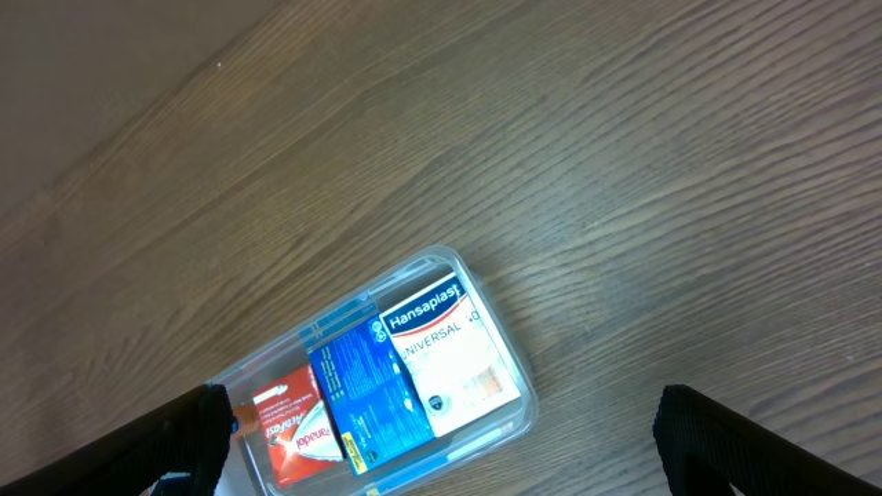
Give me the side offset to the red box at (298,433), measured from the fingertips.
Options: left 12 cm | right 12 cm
left 12 cm
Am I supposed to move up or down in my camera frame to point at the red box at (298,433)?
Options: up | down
down
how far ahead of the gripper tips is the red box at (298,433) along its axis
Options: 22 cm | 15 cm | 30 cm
22 cm
